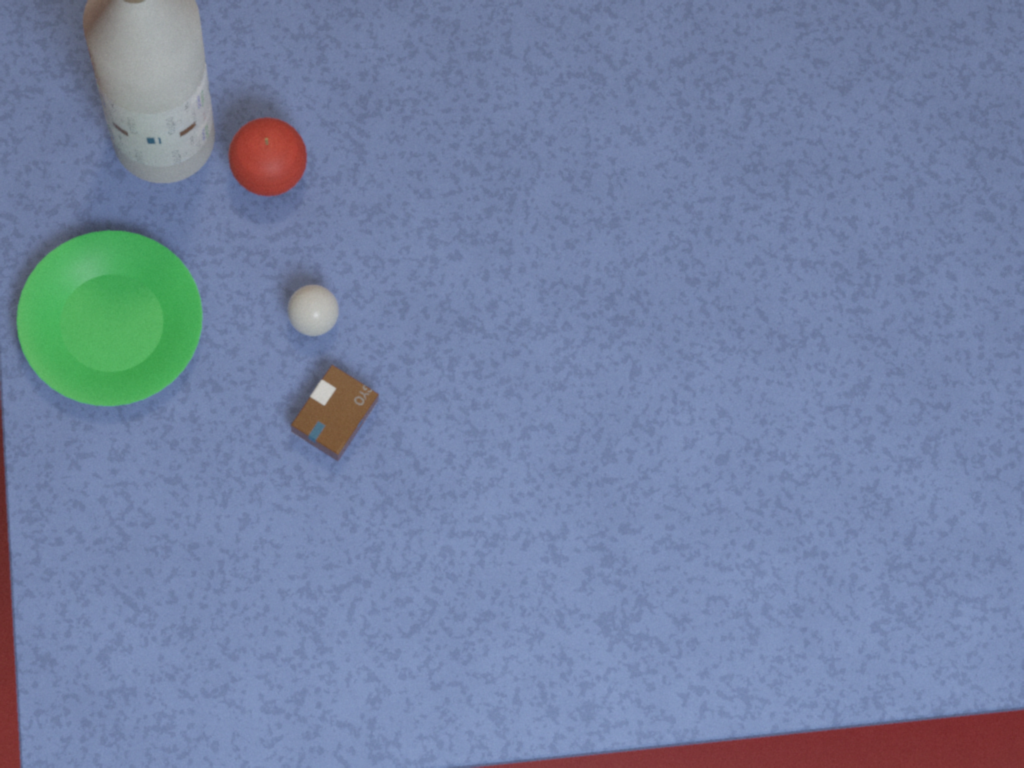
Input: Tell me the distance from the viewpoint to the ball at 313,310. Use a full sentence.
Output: The camera is separated from the ball at 313,310 by 1.80 meters.
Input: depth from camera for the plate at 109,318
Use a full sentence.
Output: The camera's distance to the plate at 109,318 comes out to 1.83 meters.
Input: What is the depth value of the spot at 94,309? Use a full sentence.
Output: The range from the camera to the spot at 94,309 is 1.83 meters.
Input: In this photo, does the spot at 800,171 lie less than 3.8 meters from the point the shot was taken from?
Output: yes
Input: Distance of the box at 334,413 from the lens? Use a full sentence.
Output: Seen from the camera, the box at 334,413 lies at a depth of 1.80 meters.
